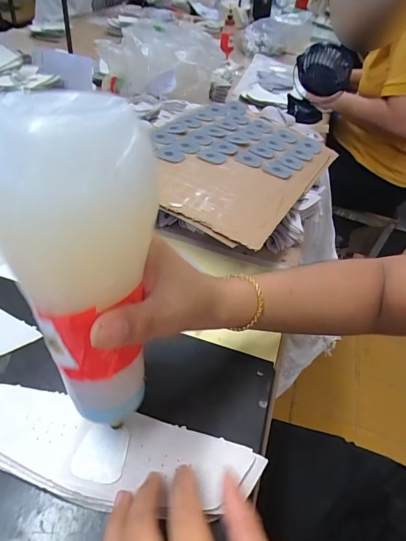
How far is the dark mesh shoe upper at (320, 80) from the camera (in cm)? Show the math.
Edges: (318, 42), (318, 121)
Actual span ≈ 18.6 cm
Span in pixels = 121 - 42 = 79 px
Focal length ≈ 360 px
Distance from the camera = focal length × actual span / span in pixels = 360 × 18.6 / 79 = 84.8 cm
